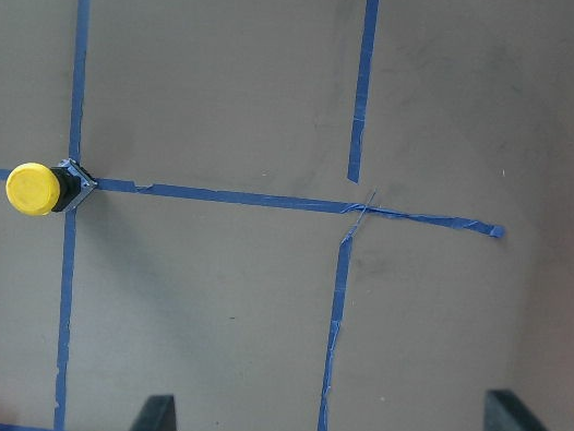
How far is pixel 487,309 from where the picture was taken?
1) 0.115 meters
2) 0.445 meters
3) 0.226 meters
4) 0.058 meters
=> 2) 0.445 meters
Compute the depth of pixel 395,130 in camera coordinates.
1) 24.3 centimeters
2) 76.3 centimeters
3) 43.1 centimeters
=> 3) 43.1 centimeters
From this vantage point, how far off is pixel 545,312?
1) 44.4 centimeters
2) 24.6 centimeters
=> 1) 44.4 centimeters
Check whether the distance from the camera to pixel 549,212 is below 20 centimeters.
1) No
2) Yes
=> 1) No
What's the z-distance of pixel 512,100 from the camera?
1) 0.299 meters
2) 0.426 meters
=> 2) 0.426 meters
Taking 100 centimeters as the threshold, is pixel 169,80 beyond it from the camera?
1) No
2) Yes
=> 1) No
